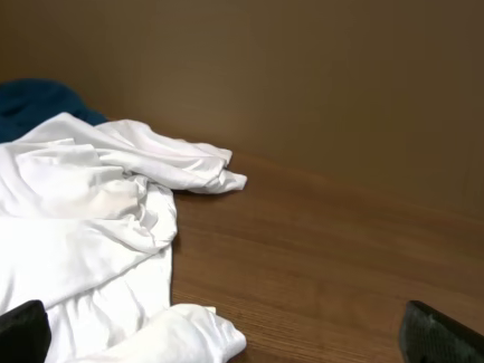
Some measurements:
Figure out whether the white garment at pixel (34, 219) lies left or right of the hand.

left

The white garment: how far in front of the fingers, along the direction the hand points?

20.7 centimeters

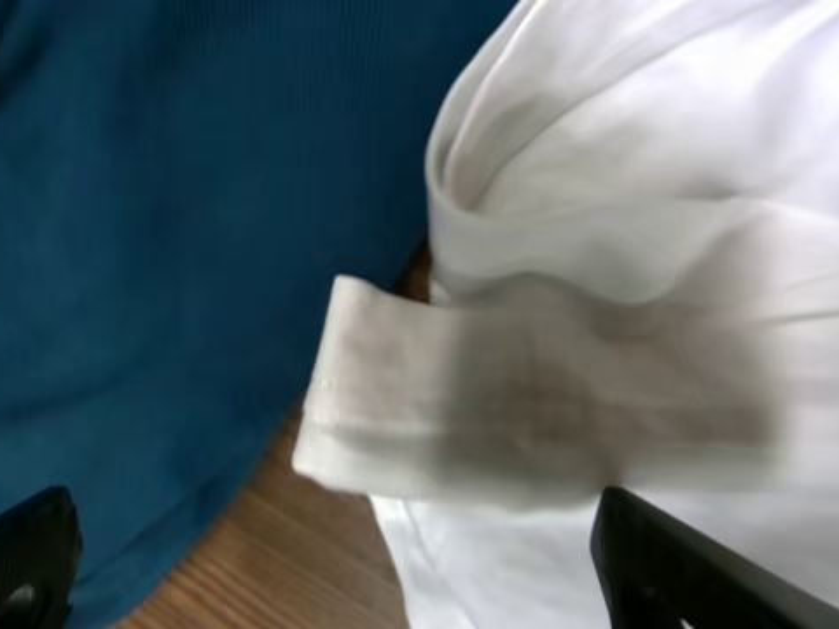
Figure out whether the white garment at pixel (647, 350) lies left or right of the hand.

right

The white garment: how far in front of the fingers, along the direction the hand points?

3.7 centimeters

